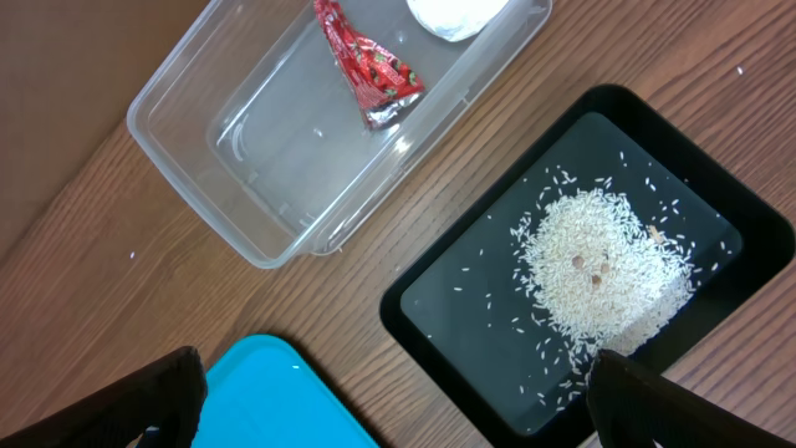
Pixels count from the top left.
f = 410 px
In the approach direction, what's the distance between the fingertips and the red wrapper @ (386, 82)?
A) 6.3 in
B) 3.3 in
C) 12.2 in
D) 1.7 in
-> C
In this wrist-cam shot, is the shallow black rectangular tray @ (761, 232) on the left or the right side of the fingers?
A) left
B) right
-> B
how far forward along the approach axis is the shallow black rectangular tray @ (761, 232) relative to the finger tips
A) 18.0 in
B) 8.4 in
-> B
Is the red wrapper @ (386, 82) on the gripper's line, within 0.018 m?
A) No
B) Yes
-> A
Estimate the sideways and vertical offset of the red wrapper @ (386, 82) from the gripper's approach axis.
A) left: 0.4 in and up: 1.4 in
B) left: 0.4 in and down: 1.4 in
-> A
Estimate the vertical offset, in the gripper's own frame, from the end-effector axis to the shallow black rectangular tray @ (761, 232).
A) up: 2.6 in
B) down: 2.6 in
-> B
